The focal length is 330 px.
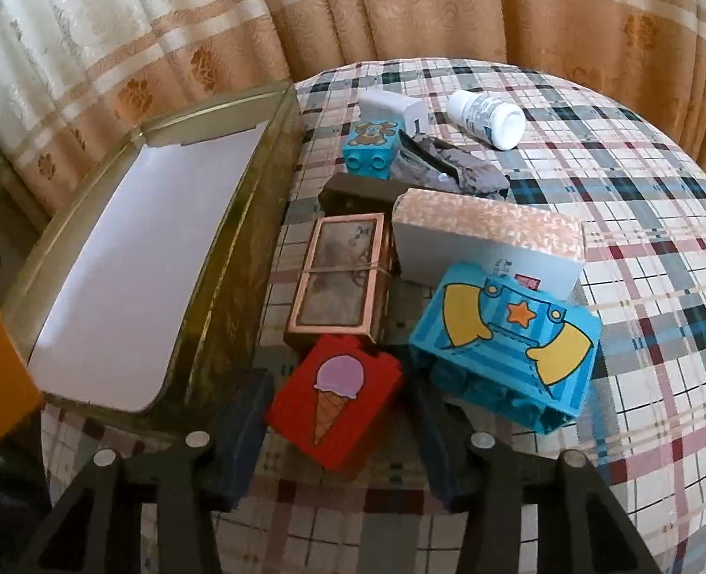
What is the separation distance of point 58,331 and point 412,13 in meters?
0.51

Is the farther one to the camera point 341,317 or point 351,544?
point 341,317

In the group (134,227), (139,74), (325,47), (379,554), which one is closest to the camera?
(379,554)

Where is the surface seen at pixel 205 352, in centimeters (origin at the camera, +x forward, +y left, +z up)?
(10.9, 5.3, -2.4)

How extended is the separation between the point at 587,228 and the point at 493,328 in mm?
109

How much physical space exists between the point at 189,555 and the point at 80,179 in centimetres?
94.1

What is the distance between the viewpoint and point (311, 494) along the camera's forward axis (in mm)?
105

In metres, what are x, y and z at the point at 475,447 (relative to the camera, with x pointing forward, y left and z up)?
(0.071, -0.031, -0.040)

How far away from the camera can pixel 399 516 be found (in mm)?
94

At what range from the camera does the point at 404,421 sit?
11.7 centimetres

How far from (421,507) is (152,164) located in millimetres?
359

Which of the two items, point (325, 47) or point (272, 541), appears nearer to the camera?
point (272, 541)

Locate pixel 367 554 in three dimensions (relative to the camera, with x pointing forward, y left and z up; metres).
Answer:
(0.087, -0.006, -0.093)

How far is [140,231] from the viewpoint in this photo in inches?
8.49

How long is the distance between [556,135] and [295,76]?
0.39m

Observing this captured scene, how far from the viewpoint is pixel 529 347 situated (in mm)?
93

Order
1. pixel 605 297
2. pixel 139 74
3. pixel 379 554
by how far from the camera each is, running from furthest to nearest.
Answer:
pixel 139 74, pixel 605 297, pixel 379 554

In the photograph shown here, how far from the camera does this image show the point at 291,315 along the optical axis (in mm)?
140

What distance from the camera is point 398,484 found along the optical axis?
102mm

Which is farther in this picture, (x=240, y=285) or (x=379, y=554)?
(x=240, y=285)

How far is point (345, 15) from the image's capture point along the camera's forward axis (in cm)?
33.0

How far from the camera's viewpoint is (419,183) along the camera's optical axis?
0.524 feet

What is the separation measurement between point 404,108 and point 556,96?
7.24 inches
